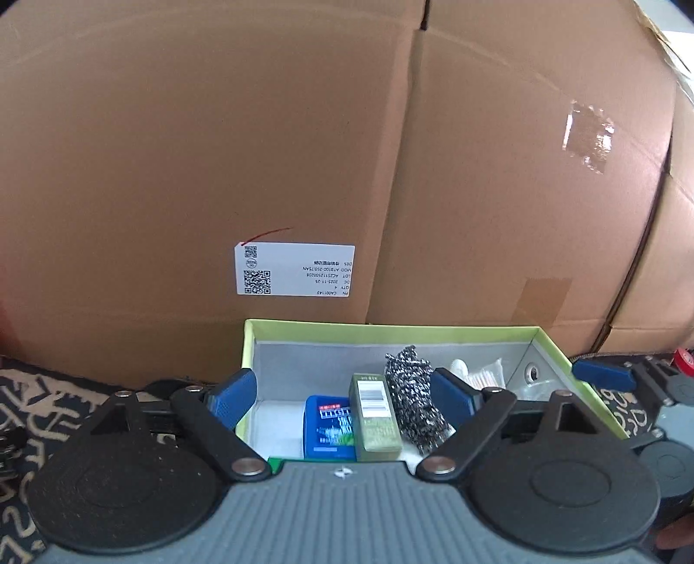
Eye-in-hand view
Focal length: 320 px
The spot at (511,148) and the spot at (505,280): which of them is farther from the lens? spot at (505,280)
checking depth order, the spot at (433,250) or the spot at (466,124) nearer the camera? spot at (466,124)
So is the big cardboard carton at (304,151) further from the camera than 30cm, would you say? True or false? false
Camera-to-spot at (525,182) range? Measure in cm. Number only. 20.2
At what distance from the camera does the spot at (211,351) appear? Measure in cm. Number only. 24.7
Could you estimate how far the spot at (414,144) is from the camera? Measure in cm. Number only. 18.1
Based on this photo, what's the distance between the big cardboard carton at (304,151) and the spot at (433,250)? Measure in cm. Number only. 11.2
